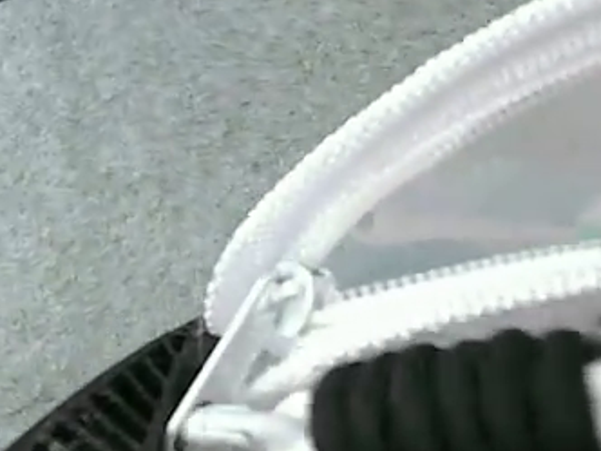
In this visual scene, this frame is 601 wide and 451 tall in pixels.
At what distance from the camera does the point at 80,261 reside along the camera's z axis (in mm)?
408

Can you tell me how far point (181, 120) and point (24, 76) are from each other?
4.57 inches

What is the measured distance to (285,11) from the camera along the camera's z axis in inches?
18.45

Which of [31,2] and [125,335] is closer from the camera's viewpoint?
[125,335]

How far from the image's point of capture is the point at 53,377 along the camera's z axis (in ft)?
1.239

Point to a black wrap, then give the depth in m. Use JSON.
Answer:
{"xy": [473, 415], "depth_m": 0.089}

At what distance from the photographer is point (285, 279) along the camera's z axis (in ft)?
0.373

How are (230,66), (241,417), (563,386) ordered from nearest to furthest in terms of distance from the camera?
(563,386) < (241,417) < (230,66)

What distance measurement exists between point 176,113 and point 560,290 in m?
0.367

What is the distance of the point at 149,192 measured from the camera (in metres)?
0.421

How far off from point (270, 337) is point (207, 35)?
1.264ft

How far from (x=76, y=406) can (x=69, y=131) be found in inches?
14.58

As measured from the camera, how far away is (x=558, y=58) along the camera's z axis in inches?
4.23

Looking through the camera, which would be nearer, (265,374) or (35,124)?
(265,374)

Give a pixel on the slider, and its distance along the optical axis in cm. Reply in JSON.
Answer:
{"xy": [252, 323], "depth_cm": 11.2}

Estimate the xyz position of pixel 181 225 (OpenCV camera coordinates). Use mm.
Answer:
(-59, 0, 407)

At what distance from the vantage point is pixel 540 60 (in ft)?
0.354

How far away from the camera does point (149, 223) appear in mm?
412

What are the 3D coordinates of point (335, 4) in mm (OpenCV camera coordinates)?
(20, -125, 464)
